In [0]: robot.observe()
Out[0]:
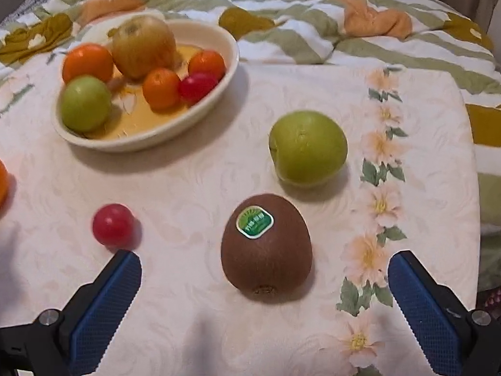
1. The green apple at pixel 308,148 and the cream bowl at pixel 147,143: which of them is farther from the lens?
The cream bowl
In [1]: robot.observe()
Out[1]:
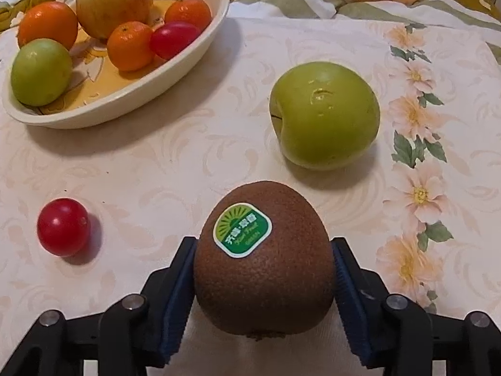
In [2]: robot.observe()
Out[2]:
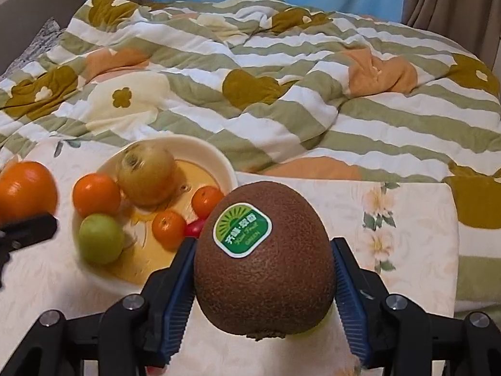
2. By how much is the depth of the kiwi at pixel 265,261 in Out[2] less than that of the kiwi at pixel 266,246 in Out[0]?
6.3 centimetres
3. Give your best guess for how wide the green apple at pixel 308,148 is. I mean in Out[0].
Approximately 5.3 centimetres
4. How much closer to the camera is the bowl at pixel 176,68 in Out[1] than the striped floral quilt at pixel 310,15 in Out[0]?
47.6 centimetres
